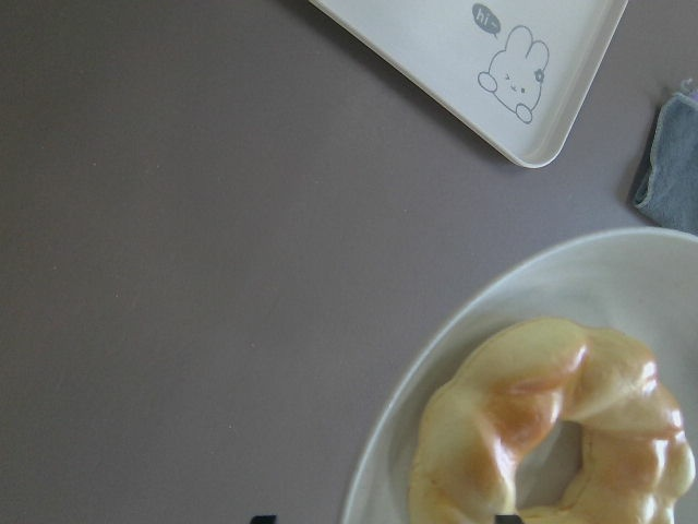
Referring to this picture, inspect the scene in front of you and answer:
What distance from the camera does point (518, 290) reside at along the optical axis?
172 millimetres

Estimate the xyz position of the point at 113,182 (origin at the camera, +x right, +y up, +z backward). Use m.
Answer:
(-0.131, 0.046, -0.282)

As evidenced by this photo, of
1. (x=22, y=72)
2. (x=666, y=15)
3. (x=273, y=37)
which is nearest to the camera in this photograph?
(x=22, y=72)

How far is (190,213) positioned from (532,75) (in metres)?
0.280

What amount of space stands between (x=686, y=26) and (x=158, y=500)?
58.5cm

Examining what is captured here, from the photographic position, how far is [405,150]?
1.170 feet

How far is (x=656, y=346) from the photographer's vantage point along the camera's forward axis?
0.196 meters

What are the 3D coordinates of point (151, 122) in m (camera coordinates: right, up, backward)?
(-0.112, 0.080, -0.287)

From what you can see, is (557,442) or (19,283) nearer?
(557,442)

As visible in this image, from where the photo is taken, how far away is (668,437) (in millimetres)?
174

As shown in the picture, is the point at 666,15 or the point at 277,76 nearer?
the point at 277,76

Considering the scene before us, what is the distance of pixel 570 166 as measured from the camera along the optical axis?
0.423m

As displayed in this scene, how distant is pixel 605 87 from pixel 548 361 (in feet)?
1.195

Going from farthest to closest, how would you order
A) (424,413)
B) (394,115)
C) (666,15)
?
(666,15)
(394,115)
(424,413)

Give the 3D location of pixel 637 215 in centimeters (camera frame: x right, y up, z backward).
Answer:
(26.3, 4.5, -46.4)

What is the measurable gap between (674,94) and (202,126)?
0.416 meters

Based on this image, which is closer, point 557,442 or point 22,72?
point 557,442

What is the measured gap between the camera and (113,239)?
28.5 cm

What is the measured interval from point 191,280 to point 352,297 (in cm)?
10.8

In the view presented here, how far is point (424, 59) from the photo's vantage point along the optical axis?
1.161 ft

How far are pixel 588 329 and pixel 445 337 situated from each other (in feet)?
0.154

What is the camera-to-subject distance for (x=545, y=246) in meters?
0.421

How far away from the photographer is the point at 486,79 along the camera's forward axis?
1.237 feet
